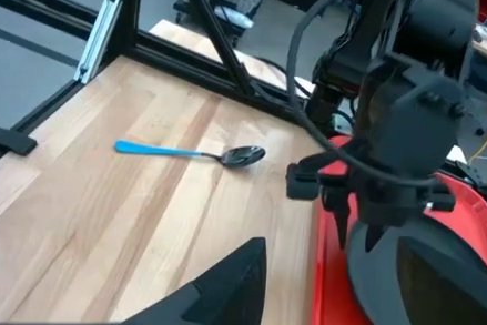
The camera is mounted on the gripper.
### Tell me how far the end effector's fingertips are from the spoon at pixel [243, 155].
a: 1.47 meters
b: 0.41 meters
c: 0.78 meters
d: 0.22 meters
b: 0.41 meters

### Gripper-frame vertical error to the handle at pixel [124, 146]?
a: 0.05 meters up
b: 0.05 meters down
b: 0.05 meters down

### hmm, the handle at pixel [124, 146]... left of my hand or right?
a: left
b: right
a: left

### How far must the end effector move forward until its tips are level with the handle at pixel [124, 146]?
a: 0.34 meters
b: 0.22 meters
a: 0.34 meters

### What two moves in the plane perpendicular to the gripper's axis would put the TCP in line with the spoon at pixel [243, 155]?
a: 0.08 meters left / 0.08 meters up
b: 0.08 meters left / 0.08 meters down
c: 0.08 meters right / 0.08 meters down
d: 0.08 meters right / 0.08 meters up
b: 0.08 meters left / 0.08 meters down

